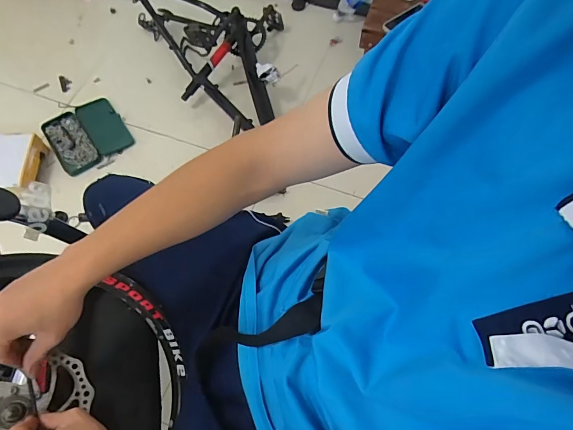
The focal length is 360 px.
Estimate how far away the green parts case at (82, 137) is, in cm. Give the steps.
Opposite edges: (53, 153), (121, 118)
True size ≈ 26.2 cm
Size in pixels = √((121 − 53)² + (153 − 118)²) = 76 px
Depth = focal length × true size / size in pixels = 360 × 26.2 / 76 = 124.1 cm
